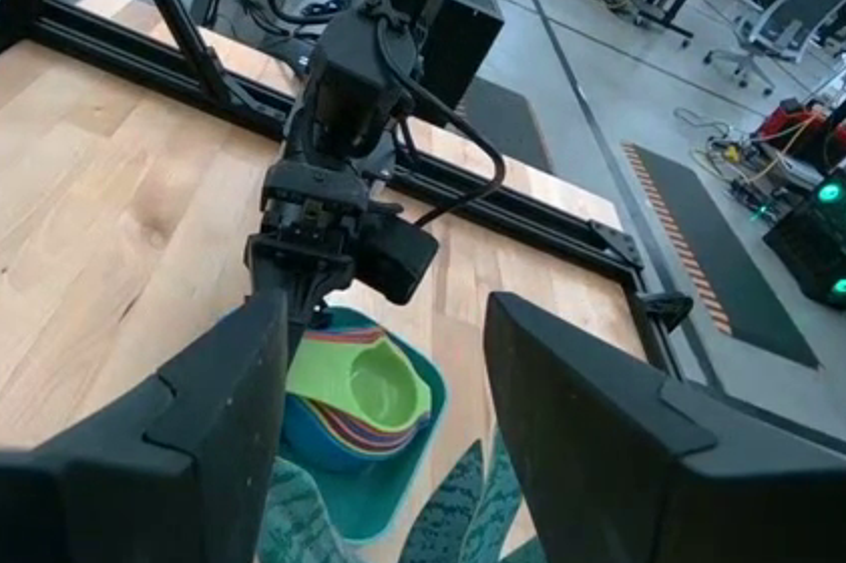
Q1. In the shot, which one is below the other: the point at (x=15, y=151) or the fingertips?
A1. the fingertips

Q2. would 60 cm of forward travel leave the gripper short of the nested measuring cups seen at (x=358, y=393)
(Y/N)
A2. N

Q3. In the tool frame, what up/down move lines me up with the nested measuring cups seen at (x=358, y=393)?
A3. down by 18.7 cm

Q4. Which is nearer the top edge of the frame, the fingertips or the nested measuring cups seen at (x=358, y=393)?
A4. the fingertips

